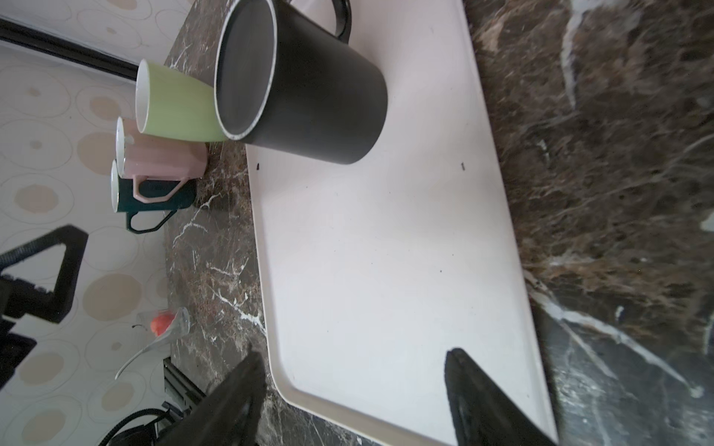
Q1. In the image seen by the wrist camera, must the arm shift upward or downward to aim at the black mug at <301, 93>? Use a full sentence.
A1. To face the black mug at <301, 93> head-on, the arm should shift in its camera frame up.

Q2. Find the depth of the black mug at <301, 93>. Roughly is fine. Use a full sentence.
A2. The distance from the camera to the black mug at <301, 93> is 0.14 m.

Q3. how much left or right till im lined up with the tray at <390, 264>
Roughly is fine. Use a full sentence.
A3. Lining my fingers up with the tray takes a sideways move of 0.03 m right.

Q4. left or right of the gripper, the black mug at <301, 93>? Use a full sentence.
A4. From the hand's current position, the black mug at <301, 93> is to the left.

